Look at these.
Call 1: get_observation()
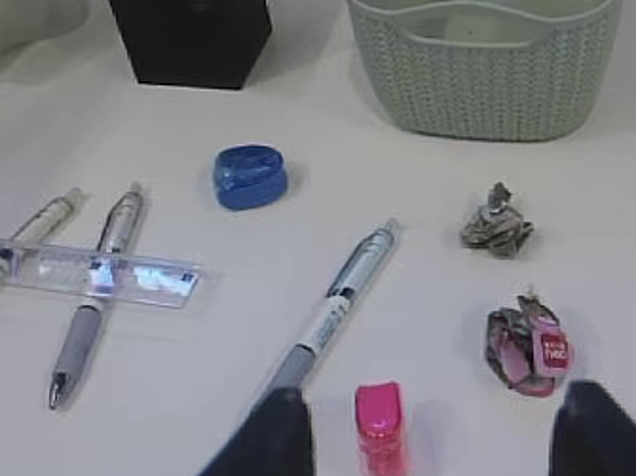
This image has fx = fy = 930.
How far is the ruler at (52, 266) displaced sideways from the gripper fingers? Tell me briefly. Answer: I'd say 18.8 cm left.
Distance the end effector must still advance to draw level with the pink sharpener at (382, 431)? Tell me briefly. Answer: I'd say 20.1 cm.
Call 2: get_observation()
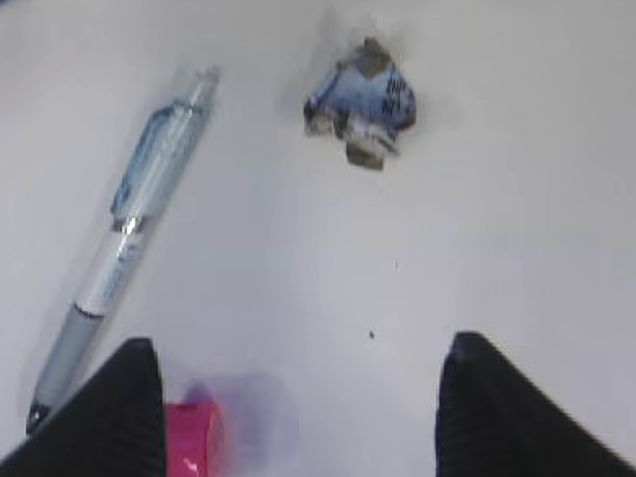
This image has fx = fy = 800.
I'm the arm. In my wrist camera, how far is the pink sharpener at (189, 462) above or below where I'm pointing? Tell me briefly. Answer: Looks like 11.9 cm down.
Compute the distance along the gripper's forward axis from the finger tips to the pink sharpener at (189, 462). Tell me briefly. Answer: About 10.6 cm, forward only.
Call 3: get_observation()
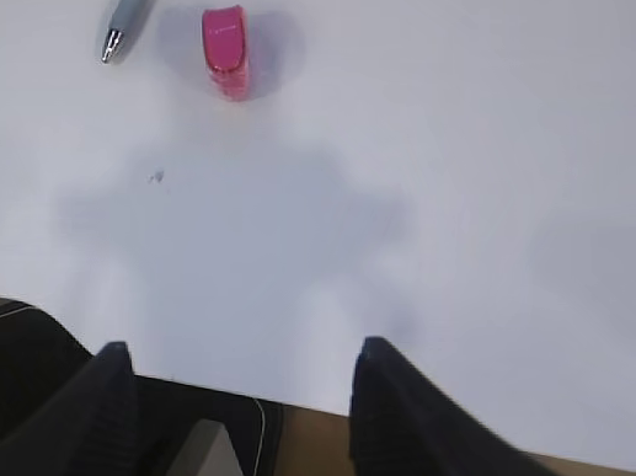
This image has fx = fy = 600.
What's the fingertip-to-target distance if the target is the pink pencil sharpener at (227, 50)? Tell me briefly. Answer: Close to 17.5 cm.
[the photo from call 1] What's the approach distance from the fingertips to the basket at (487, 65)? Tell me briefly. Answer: 38.4 cm along the approach axis.
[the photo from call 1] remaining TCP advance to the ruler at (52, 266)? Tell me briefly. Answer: It's 33.6 cm.
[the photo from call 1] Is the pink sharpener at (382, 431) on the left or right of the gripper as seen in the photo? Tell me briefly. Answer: Left!
